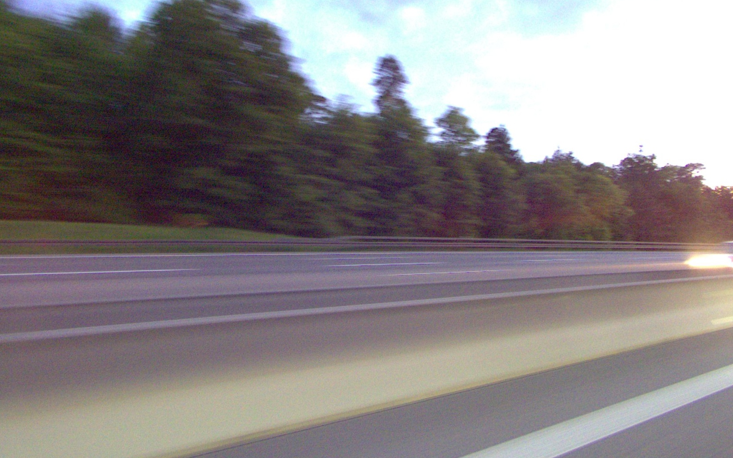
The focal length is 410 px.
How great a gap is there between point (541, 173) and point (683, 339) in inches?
2431

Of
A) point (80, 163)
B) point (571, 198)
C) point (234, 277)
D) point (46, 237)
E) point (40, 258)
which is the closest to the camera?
point (234, 277)

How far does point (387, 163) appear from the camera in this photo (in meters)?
54.2

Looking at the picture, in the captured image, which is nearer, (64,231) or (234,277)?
(234,277)

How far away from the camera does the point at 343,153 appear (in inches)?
1698

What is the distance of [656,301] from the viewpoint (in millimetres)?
6079

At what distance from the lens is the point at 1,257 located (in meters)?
17.8

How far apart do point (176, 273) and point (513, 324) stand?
1190 centimetres

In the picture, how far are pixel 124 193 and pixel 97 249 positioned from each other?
990 centimetres

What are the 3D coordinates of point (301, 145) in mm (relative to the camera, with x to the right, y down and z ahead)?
(-5632, -6926, 35446)

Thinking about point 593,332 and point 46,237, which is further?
point 46,237

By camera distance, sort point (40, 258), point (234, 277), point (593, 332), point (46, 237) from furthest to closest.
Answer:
point (46, 237) → point (40, 258) → point (234, 277) → point (593, 332)

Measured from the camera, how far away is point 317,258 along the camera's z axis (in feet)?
70.0

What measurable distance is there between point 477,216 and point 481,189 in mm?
6829

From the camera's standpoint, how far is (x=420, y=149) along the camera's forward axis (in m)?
46.6

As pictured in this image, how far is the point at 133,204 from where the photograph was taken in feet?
106

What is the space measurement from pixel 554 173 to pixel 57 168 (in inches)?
2599

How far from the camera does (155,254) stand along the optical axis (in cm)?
2090

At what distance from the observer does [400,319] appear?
146 inches

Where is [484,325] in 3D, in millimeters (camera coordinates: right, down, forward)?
(1227, 963, 4262)

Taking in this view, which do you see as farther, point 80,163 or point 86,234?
point 80,163

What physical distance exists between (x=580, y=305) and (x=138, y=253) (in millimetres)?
22367

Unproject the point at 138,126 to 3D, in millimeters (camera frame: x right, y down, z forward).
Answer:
(-17767, -7652, 32121)
